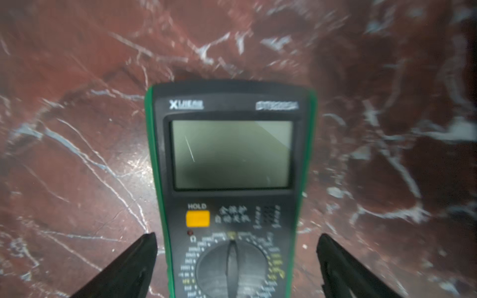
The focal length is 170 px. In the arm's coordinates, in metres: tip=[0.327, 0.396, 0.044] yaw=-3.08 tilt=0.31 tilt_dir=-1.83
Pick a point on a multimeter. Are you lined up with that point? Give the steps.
Multimeter: at (231, 131)
Where the gripper would land: (234, 237)
Error right in the image ~ -0.002 m
Error up in the image ~ 0.059 m
Image right, in the arm's axes = (cos(yaw), sin(yaw)) = (cos(-3.08), sin(-3.08)) = (-0.998, -0.062)
Image up, in the arm's axes = (-sin(yaw), cos(yaw)) = (0.062, -0.998)
Move = error right * image right + error up * image up = -0.002 * (-0.998, -0.062) + 0.059 * (0.062, -0.998) = (0.006, -0.059) m
Goal = tip + move = (0.327, 0.396) + (0.006, -0.059) = (0.333, 0.337) m
Distance to move = sqrt(0.006**2 + (-0.059)**2) = 0.059 m
Lined up (within 0.02 m)? 0.059 >= 0.02, so no
